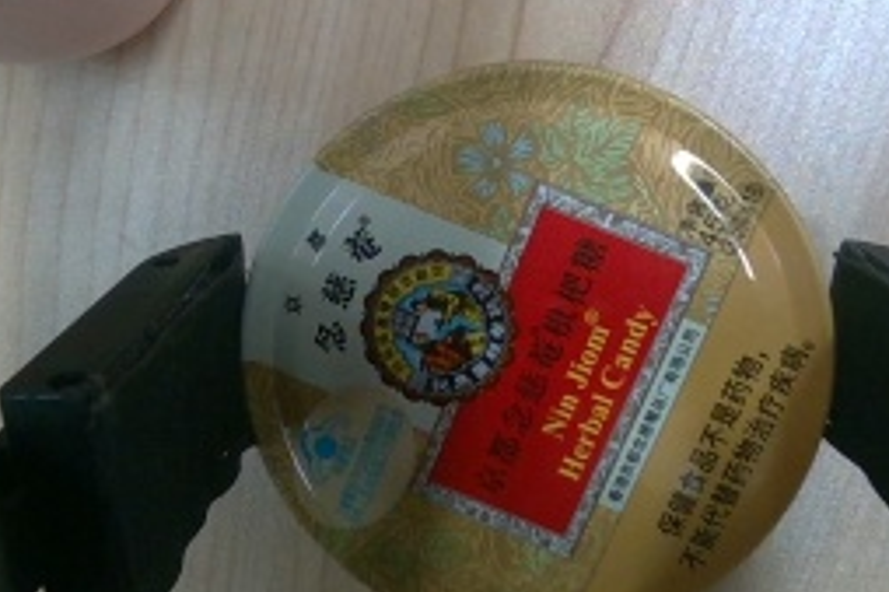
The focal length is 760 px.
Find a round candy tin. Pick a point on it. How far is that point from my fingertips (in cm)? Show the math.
Where the fingertips would meet: at (530, 310), depth ≈ 11.4 cm
Round candy tin: at (540, 313), depth ≈ 7.7 cm
Ahead = object depth - fingertip depth = 7.7 - 11.4 = -3.7 cm
Right of the fingertips ≈ -0.2 cm
Down from the fingertips ≈ -0.2 cm
Total distance = √(ahead² + right² + down²) = √((-3.7)² + (-0.2)² + (-0.2)²) = 3.7 cm
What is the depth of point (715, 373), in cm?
7.8
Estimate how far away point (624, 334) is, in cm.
7.7
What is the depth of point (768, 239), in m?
0.076
